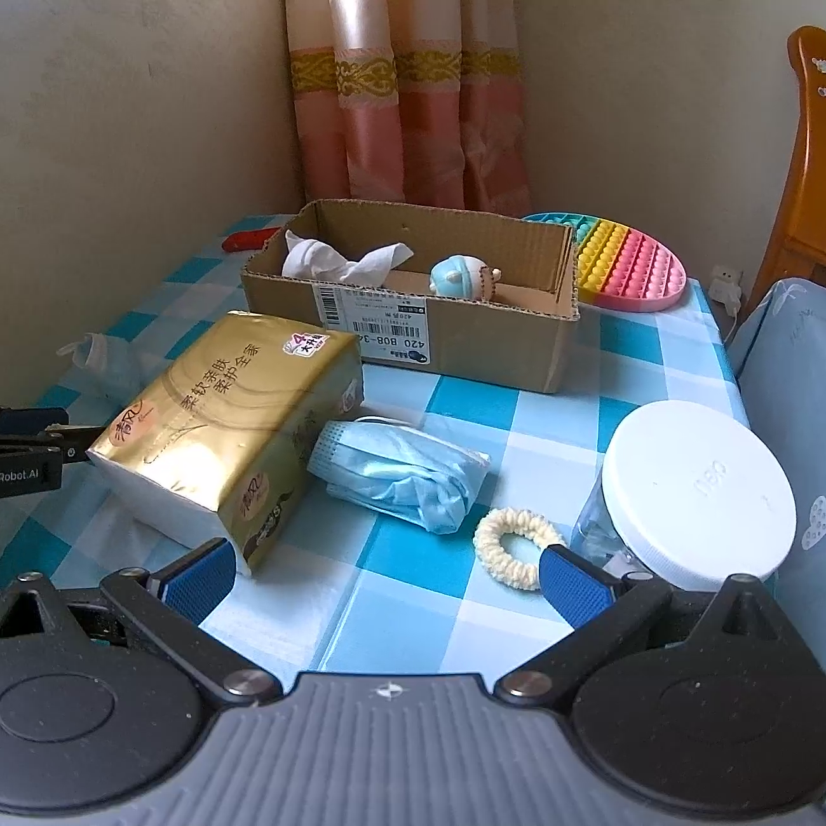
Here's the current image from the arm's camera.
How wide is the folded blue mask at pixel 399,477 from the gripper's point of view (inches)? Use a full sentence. To grasp the folded blue mask at pixel 399,477, the gripper must open about 1.8 inches.
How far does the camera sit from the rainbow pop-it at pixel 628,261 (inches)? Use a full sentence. Along the camera's viewing axis, the rainbow pop-it at pixel 628,261 is 16.3 inches out.
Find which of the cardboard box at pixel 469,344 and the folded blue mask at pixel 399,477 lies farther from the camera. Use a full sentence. From the camera's viewpoint, the farther of the cardboard box at pixel 469,344 and the folded blue mask at pixel 399,477 is the cardboard box.
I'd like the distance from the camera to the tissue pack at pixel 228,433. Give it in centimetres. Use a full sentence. Along the camera's viewing axis, the tissue pack at pixel 228,433 is 20.6 centimetres out.
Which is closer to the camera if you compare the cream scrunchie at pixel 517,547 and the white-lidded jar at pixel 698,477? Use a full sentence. For the cream scrunchie at pixel 517,547 versus the white-lidded jar at pixel 698,477, closer to the camera is the white-lidded jar.
